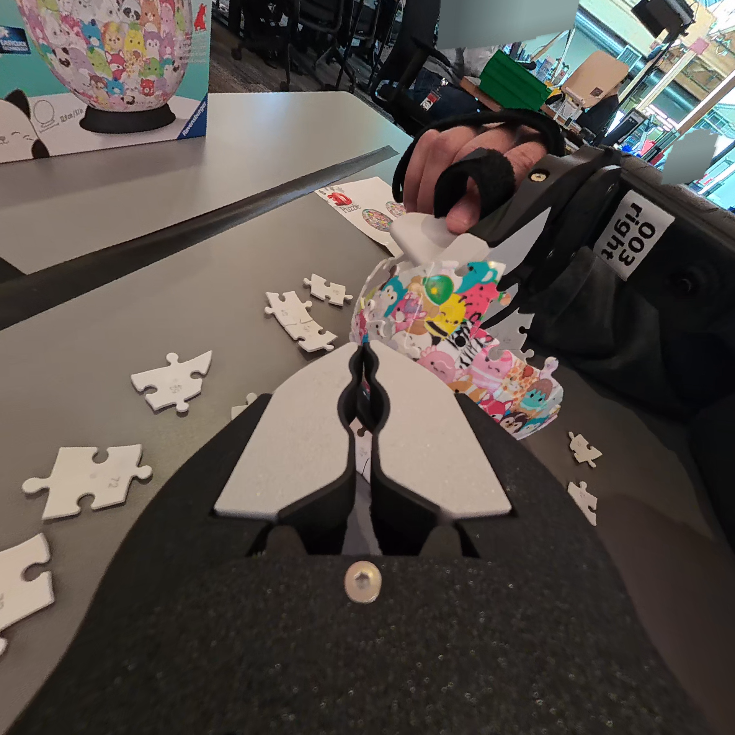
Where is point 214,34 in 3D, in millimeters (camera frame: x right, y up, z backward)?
(-1144, 2500, -2313)

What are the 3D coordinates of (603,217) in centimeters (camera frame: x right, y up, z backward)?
(13.8, 8.8, -18.0)

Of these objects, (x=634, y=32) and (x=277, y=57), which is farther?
(x=634, y=32)

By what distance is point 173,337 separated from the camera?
18.2 centimetres

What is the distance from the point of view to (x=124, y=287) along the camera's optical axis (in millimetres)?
187

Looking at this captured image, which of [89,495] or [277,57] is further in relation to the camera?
[277,57]

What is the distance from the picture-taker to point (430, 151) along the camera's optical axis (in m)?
0.18

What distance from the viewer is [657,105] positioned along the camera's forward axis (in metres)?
4.51

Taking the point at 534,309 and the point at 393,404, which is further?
the point at 534,309

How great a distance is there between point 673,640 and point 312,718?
0.32m

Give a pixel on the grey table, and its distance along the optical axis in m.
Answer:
(119, 318), 0.175 m

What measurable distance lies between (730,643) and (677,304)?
0.915 ft

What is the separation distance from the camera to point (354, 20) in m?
2.49

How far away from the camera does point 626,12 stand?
3.97 metres

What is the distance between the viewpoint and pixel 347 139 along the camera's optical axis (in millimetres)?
477

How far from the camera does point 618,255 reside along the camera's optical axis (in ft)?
0.59

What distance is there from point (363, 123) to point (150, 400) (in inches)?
24.38

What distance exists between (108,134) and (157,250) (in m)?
0.12

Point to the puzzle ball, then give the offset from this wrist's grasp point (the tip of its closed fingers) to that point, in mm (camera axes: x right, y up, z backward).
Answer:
(449,338), offset (34, 2, 20)
